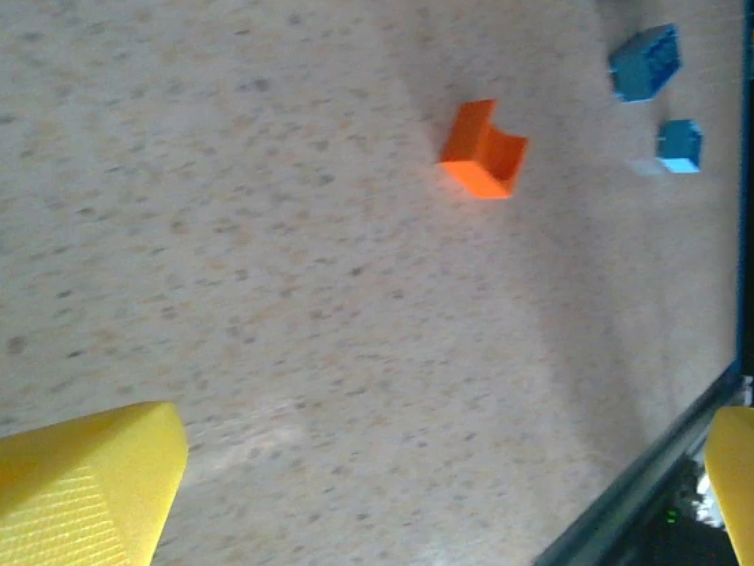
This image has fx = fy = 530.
**Would it be false to say the smaller blue brick at (679, 143) is to the left of the loose orange brick at (484, 150) from the camera's view?**
yes

**If this photo were turned upside down, would the loose orange brick at (484, 150) show up to the right or left of the smaller blue brick at (679, 143)?**
right

**Picture a shutter sliding up over the image from the bottom. Which gets covered first: the loose orange brick at (484, 150) or the larger blue brick at (644, 62)?**
the loose orange brick

**Sweeping upward from the bottom border of the picture, would the loose orange brick at (484, 150) be reached after the larger blue brick at (644, 62)?**
no

